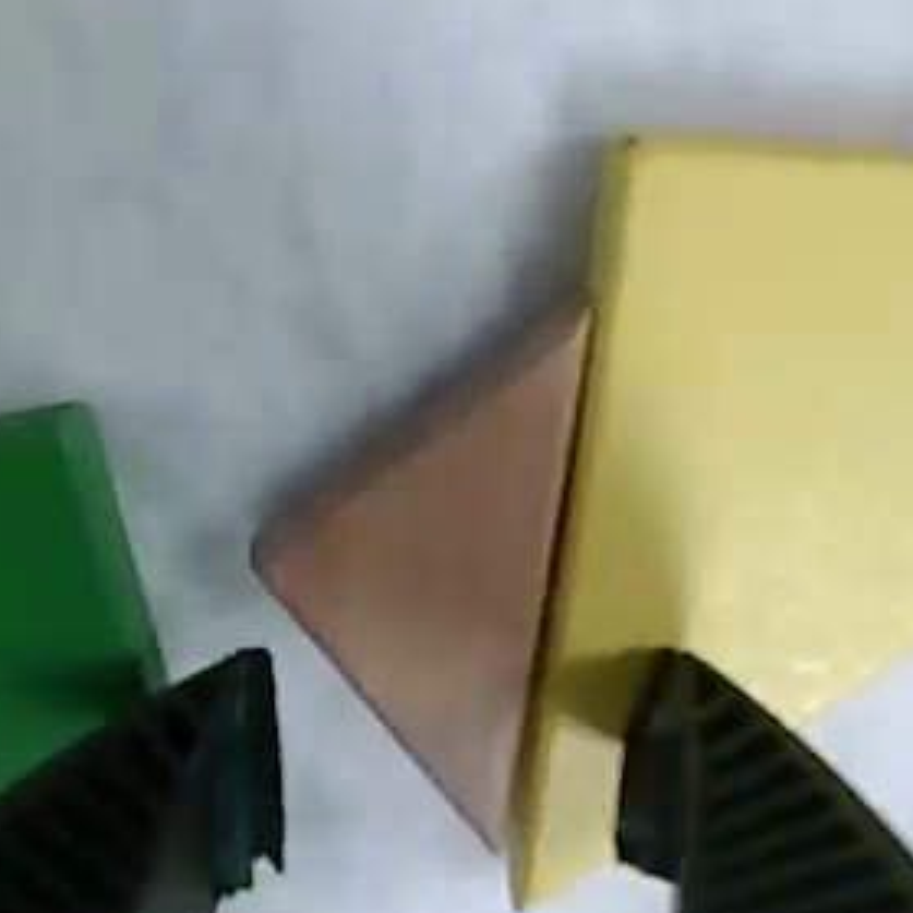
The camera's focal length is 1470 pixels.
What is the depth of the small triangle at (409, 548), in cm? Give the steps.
True size ≈ 2.4 cm
Edges: (267, 525), (551, 572)
Size in the image = √((551 − 267)² + (572 − 525)²) = 288 px
Depth = focal length × true size ÷ size in the image = 1470 × 2.4 ÷ 288 = 12.2 cm
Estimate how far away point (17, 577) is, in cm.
12.0
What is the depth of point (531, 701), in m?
0.13
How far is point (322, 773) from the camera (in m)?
0.13
